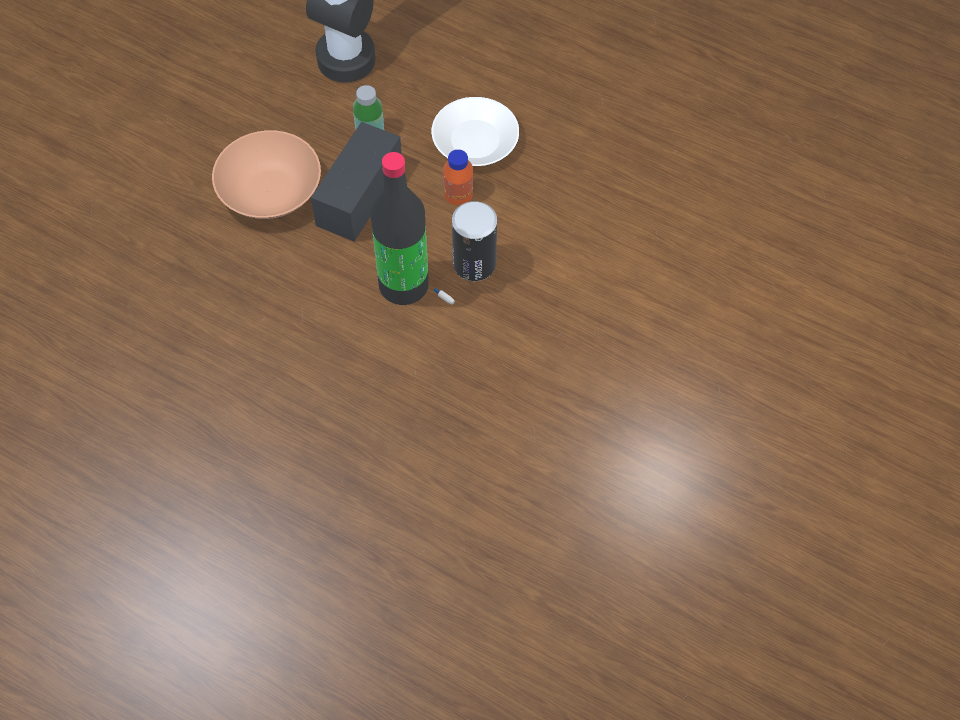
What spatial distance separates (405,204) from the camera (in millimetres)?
1812

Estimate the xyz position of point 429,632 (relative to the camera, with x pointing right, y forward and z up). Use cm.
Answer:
(-6.7, 175.2, -35.9)

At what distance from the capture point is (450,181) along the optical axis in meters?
2.039

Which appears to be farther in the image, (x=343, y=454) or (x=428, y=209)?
(x=428, y=209)

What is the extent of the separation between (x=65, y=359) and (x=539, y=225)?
74.1 cm

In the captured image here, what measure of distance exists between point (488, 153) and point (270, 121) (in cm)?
36.2

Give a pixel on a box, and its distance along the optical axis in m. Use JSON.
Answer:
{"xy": [353, 182], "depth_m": 2.015}

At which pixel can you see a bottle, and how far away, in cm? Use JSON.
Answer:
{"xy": [399, 236], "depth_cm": 184.0}

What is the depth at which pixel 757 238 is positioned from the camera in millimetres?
2060

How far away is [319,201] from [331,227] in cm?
6.1

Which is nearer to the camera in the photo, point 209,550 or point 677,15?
point 209,550

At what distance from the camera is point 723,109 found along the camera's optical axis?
2.185 metres

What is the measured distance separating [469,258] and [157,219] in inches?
19.87

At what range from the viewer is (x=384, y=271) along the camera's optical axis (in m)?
1.932

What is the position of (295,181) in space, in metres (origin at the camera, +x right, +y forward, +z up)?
(-0.292, 2.104, 0.283)

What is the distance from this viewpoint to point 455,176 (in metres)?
2.028

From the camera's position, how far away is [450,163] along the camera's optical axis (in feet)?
6.613

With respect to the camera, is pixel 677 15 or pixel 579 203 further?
pixel 677 15

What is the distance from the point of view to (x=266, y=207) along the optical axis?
2.080m
